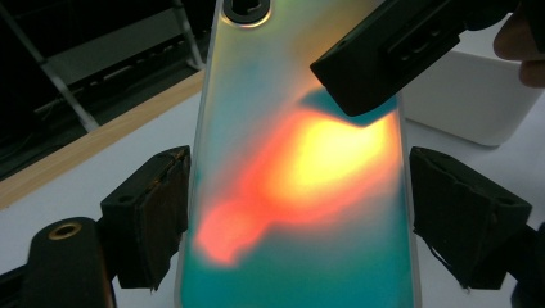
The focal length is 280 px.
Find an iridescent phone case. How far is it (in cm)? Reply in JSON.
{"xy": [297, 238], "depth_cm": 7.6}
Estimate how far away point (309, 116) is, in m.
0.086
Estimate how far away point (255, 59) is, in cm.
9.2
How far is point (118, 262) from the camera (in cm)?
6.5
